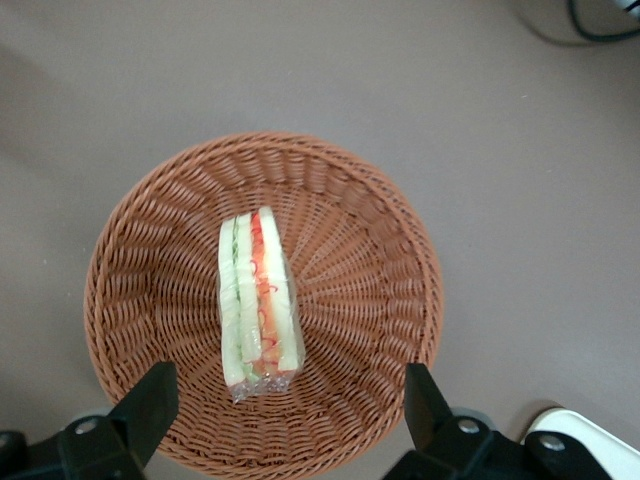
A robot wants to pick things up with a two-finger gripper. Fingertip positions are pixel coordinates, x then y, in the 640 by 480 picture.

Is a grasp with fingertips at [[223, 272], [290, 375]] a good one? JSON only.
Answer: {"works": false, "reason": "slips"}

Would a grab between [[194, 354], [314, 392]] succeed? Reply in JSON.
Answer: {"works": true}

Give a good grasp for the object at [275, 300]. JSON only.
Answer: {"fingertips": [[199, 348], [314, 300]]}

